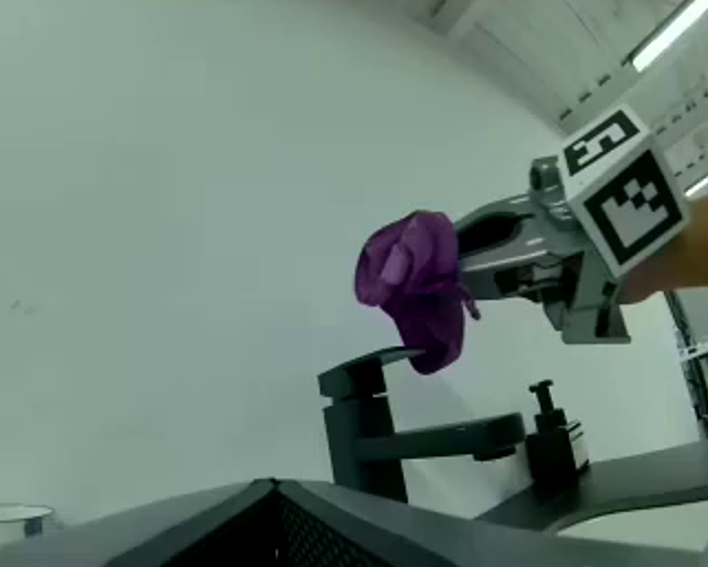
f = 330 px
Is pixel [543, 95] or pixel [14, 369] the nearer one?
Pixel [14, 369]
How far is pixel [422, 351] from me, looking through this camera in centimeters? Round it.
27 cm
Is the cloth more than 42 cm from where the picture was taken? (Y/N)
N
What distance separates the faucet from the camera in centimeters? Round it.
21 cm
